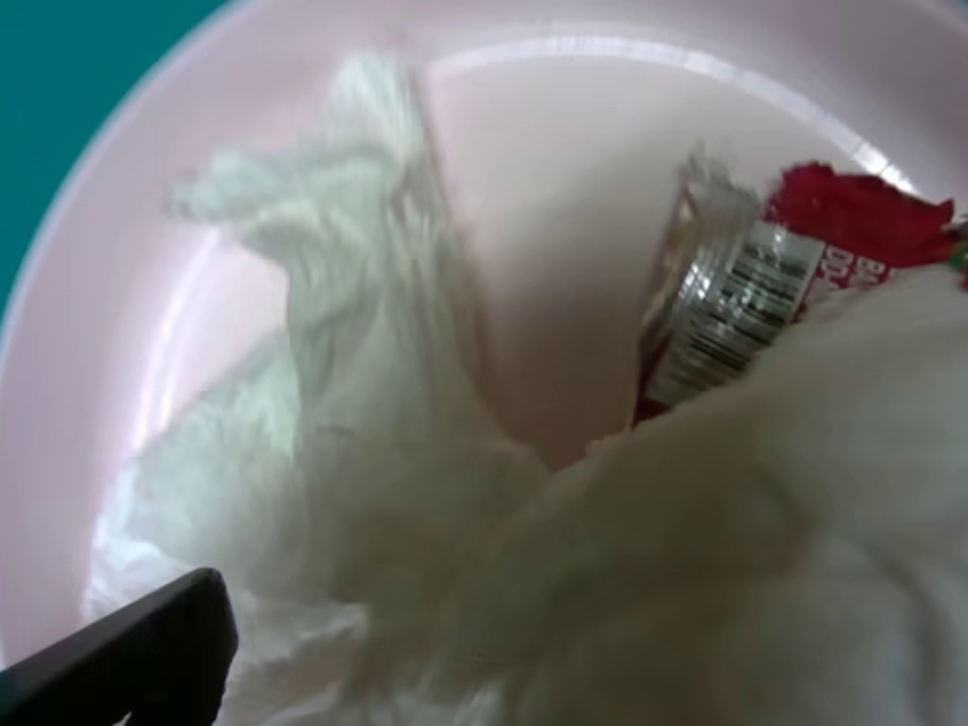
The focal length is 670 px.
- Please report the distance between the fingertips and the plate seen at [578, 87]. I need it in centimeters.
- 8.2 cm.
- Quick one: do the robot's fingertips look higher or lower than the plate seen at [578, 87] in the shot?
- Lower.
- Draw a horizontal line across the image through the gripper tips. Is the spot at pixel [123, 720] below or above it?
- Below.
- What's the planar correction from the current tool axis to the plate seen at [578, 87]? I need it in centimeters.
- 0.5 cm to the right, 6.7 cm up.
